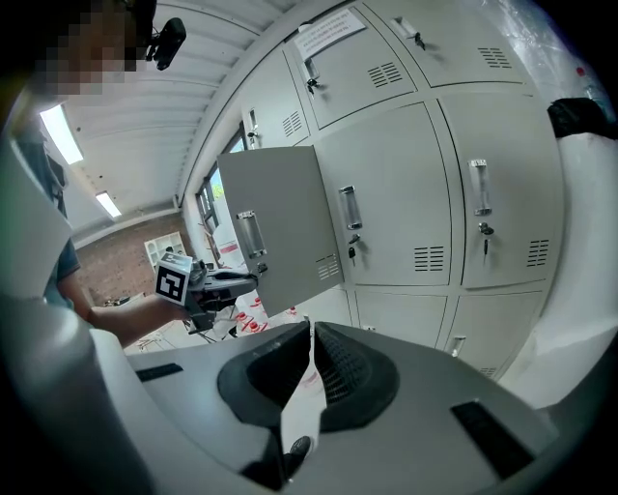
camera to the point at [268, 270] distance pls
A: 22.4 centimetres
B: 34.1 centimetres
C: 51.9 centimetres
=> B
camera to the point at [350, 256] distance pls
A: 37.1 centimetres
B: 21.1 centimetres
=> A
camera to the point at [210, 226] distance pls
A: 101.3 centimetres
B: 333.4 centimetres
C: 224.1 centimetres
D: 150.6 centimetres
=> B
